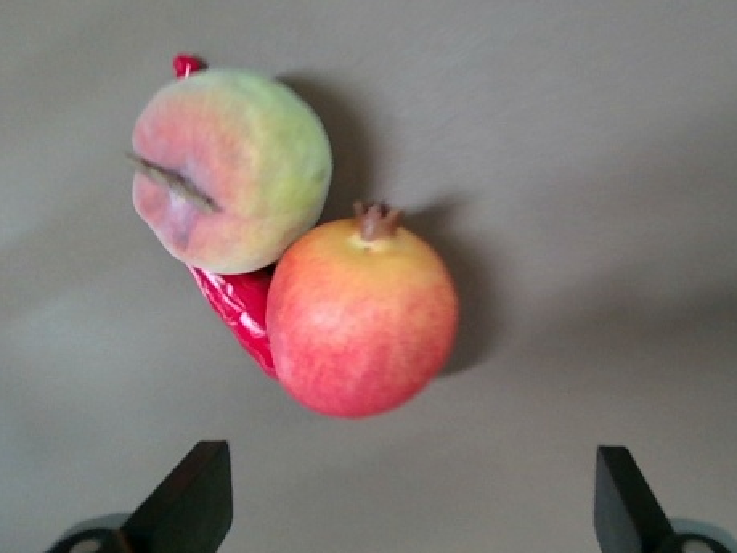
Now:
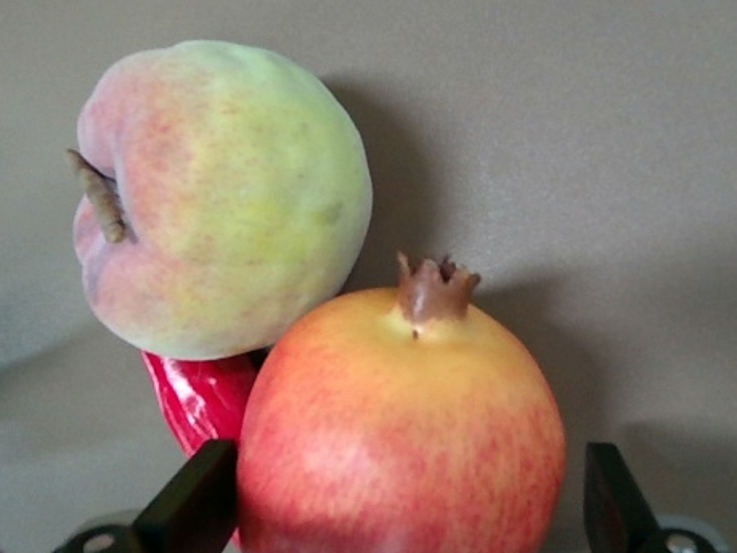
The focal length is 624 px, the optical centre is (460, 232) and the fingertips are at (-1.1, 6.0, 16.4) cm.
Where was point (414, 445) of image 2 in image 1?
[372, 306]
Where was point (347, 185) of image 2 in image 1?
[330, 159]
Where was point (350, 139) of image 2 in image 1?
[320, 127]
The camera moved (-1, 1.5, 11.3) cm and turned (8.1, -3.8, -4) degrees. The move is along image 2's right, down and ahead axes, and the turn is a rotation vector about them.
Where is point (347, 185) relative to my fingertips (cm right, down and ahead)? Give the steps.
Same point in image 1: (330, 159)
Lens distortion: small
With the camera's turn undone = (330, 159) rotated by (-8.1, 3.8, 4) degrees = (376, 241)
Shift in y = 241 - 185 = 56 px
Pixels from centre = 241 - 232 = 9 px
Depth = (focal length * move down - pixels from centre * move ahead) / shift = (624 * 1.5 - 9 * 11.3) / 56 = (936 - 101.7) / 56 = 834.3 / 56 = 14.9 cm
Right of the camera = (x - centre x) * depth / focal length = (347 - 460) * 14.9 / 624 = -2.7 cm
Down from the camera = (y - centre y) * depth / focal length = (185 - 232) * 14.9 / 624 = -1.1 cm
Offset = (right, down, depth) - fingertips = (-2.7, -1.1, 14.9) - (-1.1, 6.0, 16.4) = (-1.6, -7.1, -1.5) cm
Between the fingers? no
